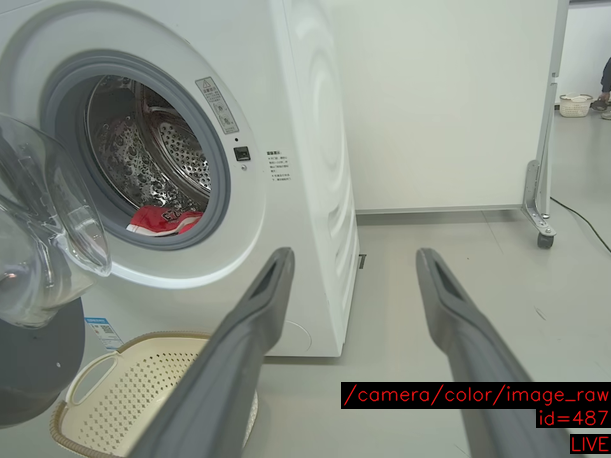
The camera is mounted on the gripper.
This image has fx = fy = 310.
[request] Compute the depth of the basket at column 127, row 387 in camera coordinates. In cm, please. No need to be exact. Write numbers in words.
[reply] sixty-two centimetres
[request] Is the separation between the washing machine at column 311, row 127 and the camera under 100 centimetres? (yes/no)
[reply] yes
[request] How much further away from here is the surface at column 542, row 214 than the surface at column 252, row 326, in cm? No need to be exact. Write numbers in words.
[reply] ninety-three centimetres
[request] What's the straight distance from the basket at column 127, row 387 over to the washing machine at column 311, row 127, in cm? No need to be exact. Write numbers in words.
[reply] sixty centimetres
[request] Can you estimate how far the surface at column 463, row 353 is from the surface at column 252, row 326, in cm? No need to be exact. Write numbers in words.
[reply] five centimetres
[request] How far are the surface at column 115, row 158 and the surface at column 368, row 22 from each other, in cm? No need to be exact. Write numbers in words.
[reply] seventy-two centimetres
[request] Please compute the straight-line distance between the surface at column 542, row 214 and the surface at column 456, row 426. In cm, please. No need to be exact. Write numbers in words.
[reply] eighty-seven centimetres
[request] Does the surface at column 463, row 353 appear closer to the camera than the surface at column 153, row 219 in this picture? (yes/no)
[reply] yes
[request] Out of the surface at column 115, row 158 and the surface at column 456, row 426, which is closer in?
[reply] the surface at column 456, row 426
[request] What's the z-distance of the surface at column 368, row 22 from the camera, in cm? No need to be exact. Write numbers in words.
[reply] eighty-eight centimetres
